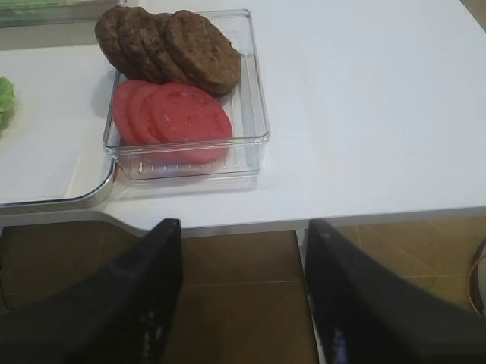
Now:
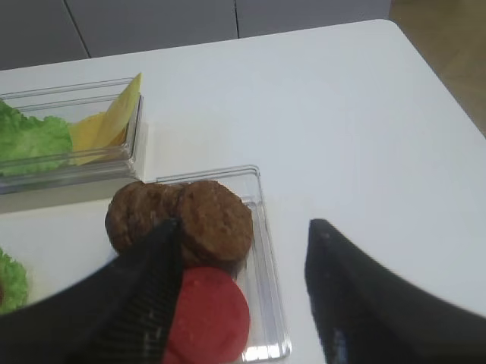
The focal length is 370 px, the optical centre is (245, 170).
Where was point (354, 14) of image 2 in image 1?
out of view
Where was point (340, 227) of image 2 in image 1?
[326, 75]
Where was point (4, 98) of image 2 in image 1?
out of view
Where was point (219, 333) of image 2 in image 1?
[202, 133]
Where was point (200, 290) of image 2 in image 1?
[186, 101]
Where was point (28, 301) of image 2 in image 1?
[14, 115]
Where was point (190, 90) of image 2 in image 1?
out of view
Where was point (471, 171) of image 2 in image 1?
[456, 39]
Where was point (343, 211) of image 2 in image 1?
[330, 64]
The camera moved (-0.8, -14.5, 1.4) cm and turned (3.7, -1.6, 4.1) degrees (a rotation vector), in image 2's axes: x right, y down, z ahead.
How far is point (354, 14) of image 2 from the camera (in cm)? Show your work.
Match in image 1: out of view, so can't triangulate
Depth by eye ≈ 97.8 cm
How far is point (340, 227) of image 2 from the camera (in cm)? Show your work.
Match in image 1: (326, 75)
Lens distortion: small
With the camera's turn undone = (326, 75) rotated by (-3.7, 1.6, -4.1) degrees = (329, 94)
Shift in y = 94 - 227 = -133 px
Pixels from centre = 94 - 170 = -76 px
Depth = (focal length · move down - pixels from centre · move ahead) / shift = (370 · (-14.5) - (-76) · 1.4) / (-133) = (-5365 - (-106.4)) / (-133) = -5258.6 / (-133) = 39.5 cm
